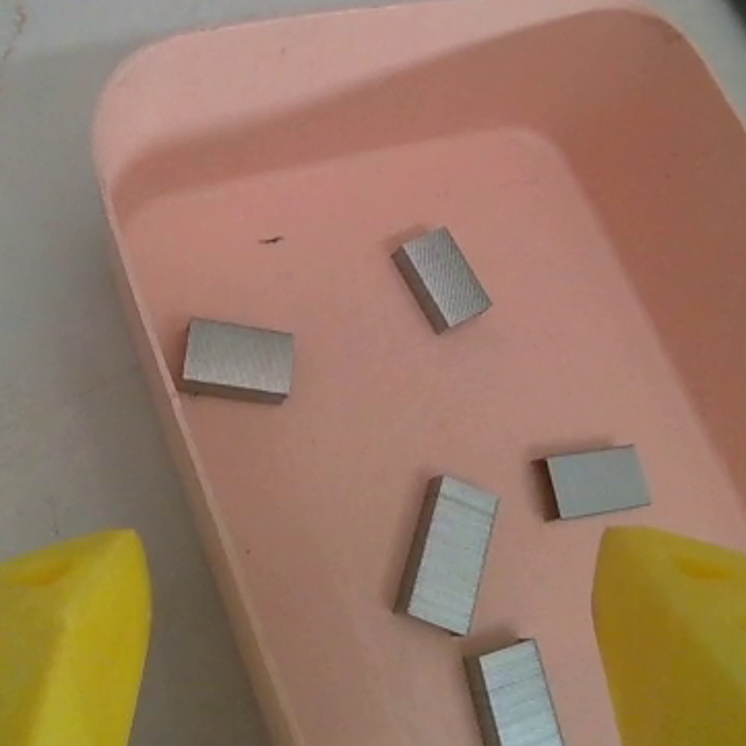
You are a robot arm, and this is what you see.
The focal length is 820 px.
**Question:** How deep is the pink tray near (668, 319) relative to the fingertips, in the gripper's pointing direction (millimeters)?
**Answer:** 97

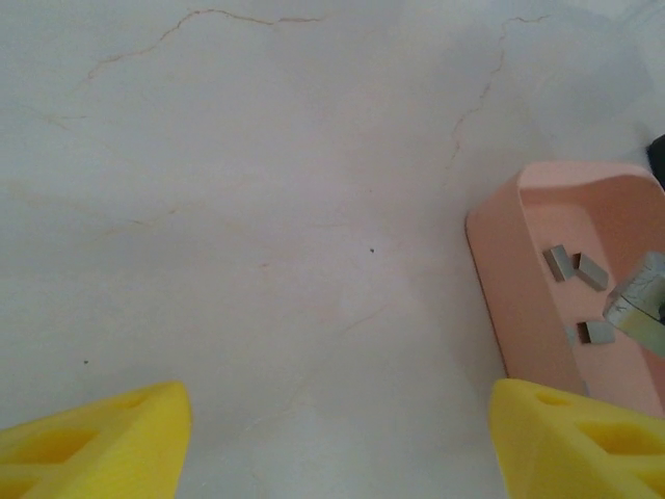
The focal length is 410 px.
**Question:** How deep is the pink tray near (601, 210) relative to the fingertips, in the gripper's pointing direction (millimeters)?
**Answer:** 183

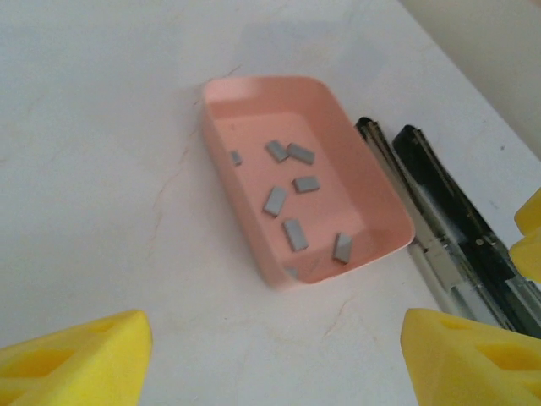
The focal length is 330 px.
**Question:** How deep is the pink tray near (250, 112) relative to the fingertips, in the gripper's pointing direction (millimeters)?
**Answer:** 253

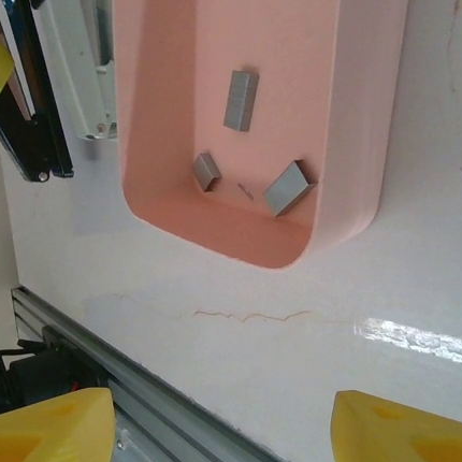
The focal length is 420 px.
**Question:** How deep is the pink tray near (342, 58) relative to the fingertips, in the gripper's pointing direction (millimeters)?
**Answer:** 53

